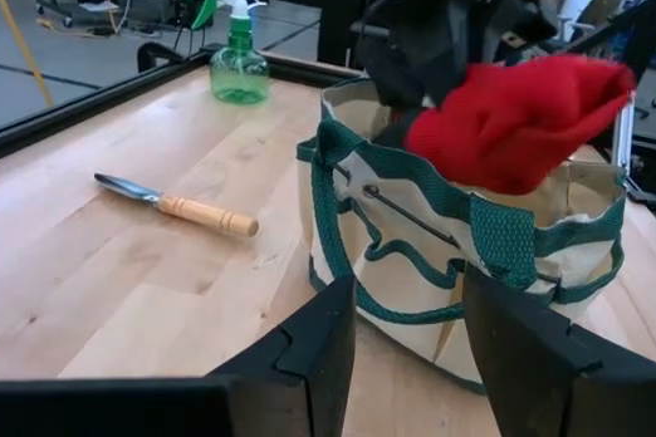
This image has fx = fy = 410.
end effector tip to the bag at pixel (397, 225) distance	6.5 centimetres
